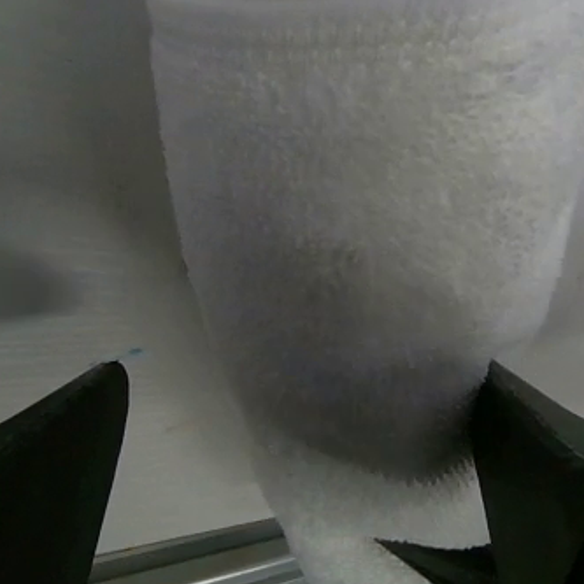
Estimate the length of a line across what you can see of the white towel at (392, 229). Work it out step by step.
Physical size ≈ 7.0 cm
Edges: (168, 174), (558, 271)
Apparent size = √((558 − 168)² + (271 − 174)²) = 402 px
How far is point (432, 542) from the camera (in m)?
0.158
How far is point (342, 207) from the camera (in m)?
0.102
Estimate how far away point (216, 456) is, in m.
0.219
